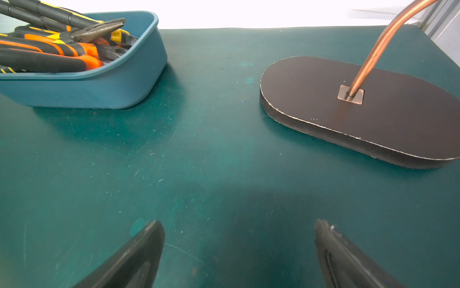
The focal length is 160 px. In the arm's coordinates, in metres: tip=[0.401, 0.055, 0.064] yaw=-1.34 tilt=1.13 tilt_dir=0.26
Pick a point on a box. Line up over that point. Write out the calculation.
Box: at (99, 89)
Going straight down, the gripper lands at: (239, 245)
Error right in the image ≈ -0.177 m
Error up in the image ≈ 0.155 m
Image right, in the arm's axes = (cos(yaw), sin(yaw)) = (cos(-1.34), sin(-1.34)) = (0.229, -0.973)
Image up, in the arm's axes = (-sin(yaw), cos(yaw)) = (0.973, 0.229)
Move = error right × image right + error up × image up = -0.177 × (0.229, -0.973) + 0.155 × (0.973, 0.229) = (0.110, 0.208) m
Goal = tip + move = (0.401, 0.055) + (0.110, 0.208) = (0.511, 0.263) m
Distance to move = √(0.110² + 0.208²) = 0.235 m
Lined up to begin with (within 0.02 m)? 0.235 ≥ 0.02, so no
